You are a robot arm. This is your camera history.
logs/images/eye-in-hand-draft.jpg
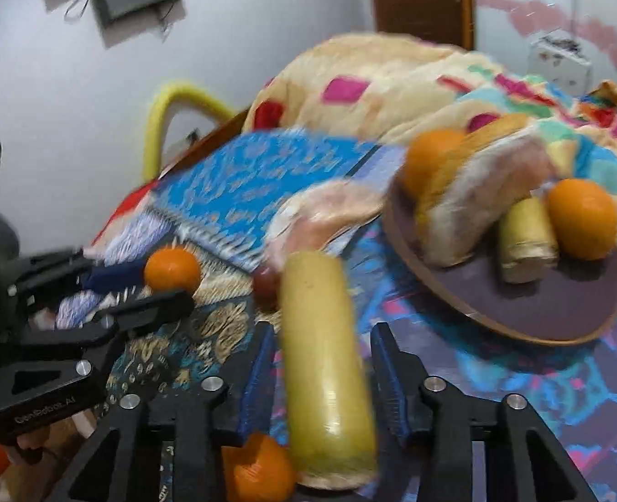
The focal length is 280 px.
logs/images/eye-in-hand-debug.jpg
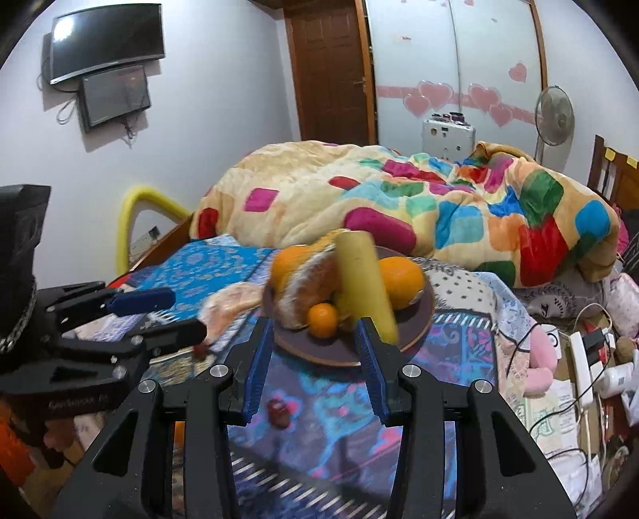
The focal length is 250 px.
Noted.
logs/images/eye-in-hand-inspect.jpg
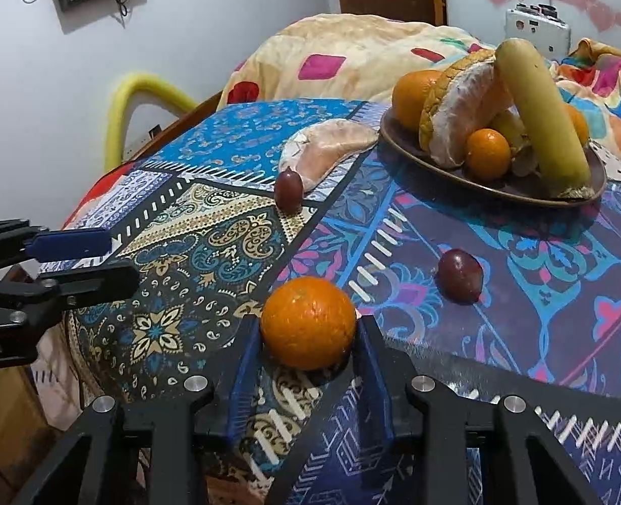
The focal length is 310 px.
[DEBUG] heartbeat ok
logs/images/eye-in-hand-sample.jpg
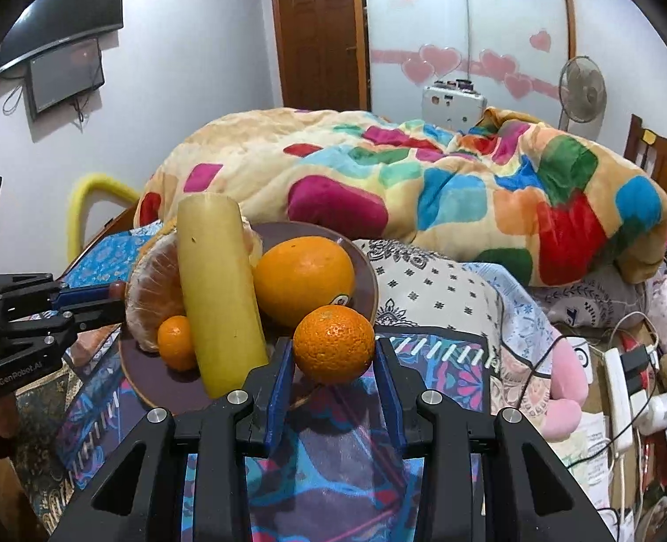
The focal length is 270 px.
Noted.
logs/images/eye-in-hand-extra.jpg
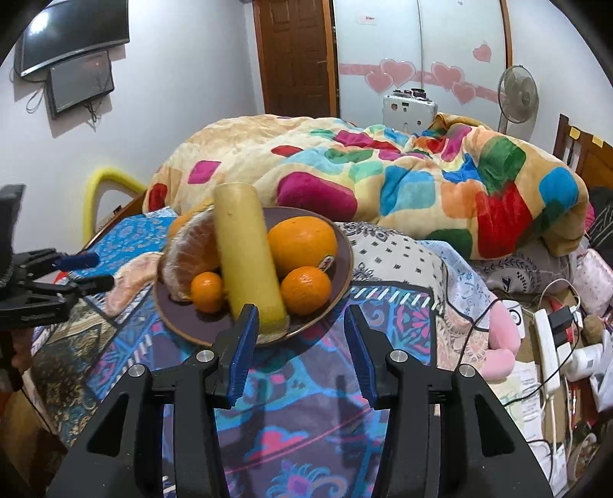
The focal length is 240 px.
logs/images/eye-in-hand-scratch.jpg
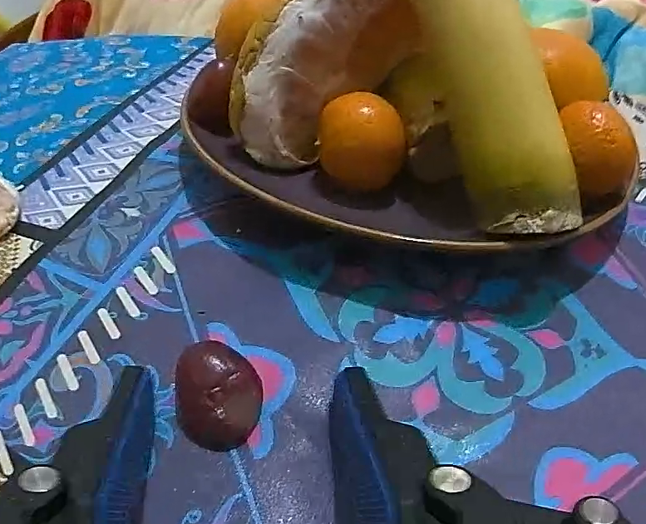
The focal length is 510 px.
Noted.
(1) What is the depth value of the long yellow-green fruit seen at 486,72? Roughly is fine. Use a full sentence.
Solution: In camera coordinates, the long yellow-green fruit seen at 486,72 has a depth of 0.14 metres.
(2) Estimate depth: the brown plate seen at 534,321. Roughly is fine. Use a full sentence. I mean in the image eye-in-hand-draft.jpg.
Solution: From the lens, the brown plate seen at 534,321 is about 0.11 metres away.
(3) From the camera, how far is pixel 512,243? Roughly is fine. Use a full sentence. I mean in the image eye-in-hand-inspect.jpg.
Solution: Pixel 512,243 is at a depth of 0.15 metres.
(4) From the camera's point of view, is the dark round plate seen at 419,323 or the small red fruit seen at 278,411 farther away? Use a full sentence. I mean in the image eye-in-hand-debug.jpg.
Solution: When the small red fruit seen at 278,411 and the dark round plate seen at 419,323 are compared by camera distance, the farther is the dark round plate.
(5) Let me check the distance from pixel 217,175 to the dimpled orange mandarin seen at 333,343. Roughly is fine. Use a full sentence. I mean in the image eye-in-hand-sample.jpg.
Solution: Pixel 217,175 and the dimpled orange mandarin seen at 333,343 are 0.52 metres apart.
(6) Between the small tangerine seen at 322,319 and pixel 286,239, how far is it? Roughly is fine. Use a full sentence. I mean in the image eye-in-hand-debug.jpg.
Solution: The segment joining pixel 286,239 and the small tangerine seen at 322,319 has a length of 0.36 metres.
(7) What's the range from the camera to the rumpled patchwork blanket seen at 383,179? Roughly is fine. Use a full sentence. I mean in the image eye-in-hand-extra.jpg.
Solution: Relative to the camera, the rumpled patchwork blanket seen at 383,179 sits at a depth of 0.45 metres.
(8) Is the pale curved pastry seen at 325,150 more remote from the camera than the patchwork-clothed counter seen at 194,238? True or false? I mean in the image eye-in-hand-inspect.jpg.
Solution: true
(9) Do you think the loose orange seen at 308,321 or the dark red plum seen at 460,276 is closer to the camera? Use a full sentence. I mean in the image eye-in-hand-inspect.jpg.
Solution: Between the loose orange seen at 308,321 and the dark red plum seen at 460,276, the one that comes first in depth is the loose orange.
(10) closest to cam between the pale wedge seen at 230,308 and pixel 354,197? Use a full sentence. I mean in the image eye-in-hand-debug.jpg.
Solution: Between the pale wedge seen at 230,308 and pixel 354,197, the one closer to the camera is the pale wedge seen at 230,308.
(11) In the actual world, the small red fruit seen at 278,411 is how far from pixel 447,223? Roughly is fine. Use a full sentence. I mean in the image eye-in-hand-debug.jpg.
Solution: The distance of the small red fruit seen at 278,411 from pixel 447,223 is about 0.50 metres.
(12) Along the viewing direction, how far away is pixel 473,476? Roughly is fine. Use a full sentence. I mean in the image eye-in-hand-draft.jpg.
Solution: Pixel 473,476 appears at a camera distance of 0.08 metres.
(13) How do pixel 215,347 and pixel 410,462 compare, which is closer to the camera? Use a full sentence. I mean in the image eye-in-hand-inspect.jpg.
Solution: Out of pixel 215,347 and pixel 410,462, closest to the camera is pixel 410,462.
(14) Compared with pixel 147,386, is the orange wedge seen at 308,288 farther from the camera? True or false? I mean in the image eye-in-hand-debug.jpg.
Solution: true
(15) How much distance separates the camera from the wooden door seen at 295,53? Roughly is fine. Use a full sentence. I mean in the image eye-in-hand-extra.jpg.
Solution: From the lens, the wooden door seen at 295,53 is about 1.85 metres away.
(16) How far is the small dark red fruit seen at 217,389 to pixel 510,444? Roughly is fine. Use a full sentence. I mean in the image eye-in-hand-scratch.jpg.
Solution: The small dark red fruit seen at 217,389 and pixel 510,444 sit about 0.08 metres from each other.
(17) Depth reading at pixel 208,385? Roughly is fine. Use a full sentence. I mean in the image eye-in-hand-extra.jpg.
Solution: Relative to the camera, pixel 208,385 sits at a depth of 0.06 metres.
